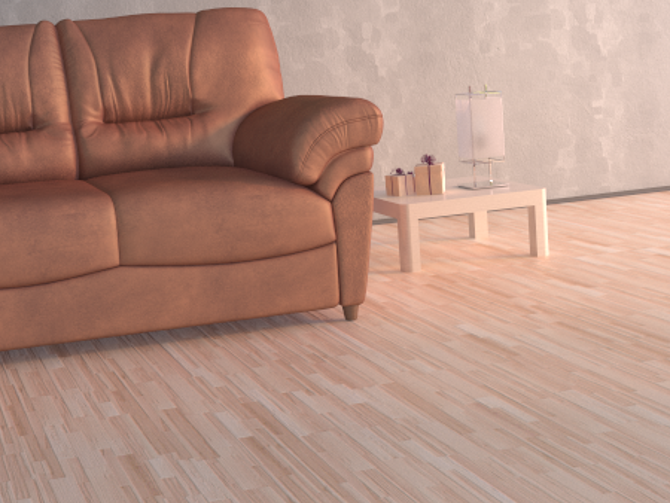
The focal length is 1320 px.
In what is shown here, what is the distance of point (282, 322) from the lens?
13.1 feet

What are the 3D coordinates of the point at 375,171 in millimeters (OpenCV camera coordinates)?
(173, -345, 5757)

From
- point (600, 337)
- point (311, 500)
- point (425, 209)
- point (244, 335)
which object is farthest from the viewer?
point (425, 209)

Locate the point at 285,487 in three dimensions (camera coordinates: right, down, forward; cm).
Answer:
(-10, 45, 255)

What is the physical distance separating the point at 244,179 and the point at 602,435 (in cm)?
144

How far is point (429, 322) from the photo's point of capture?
3.87 metres

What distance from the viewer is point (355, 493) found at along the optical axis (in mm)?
2509

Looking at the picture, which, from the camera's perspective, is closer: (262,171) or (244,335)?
(244,335)

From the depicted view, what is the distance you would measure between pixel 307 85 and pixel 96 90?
4.93 feet

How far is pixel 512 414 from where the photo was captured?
116 inches

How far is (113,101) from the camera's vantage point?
429 cm

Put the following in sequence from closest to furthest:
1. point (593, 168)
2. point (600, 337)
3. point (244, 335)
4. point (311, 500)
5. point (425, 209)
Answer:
point (311, 500)
point (600, 337)
point (244, 335)
point (425, 209)
point (593, 168)

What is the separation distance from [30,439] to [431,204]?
206 centimetres

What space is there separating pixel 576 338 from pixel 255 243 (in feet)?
2.98

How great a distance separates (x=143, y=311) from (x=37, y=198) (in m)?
0.44

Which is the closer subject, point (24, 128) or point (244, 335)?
point (244, 335)

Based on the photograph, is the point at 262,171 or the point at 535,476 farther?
the point at 262,171

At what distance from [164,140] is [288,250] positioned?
704mm

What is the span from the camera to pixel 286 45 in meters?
5.54

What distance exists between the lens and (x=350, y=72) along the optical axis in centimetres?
566

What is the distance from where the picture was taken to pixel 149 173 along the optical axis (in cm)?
408

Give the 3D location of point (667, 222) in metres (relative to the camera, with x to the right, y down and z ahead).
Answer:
(1.28, -0.12, 5.35)

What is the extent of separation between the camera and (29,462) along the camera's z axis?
2.77 metres
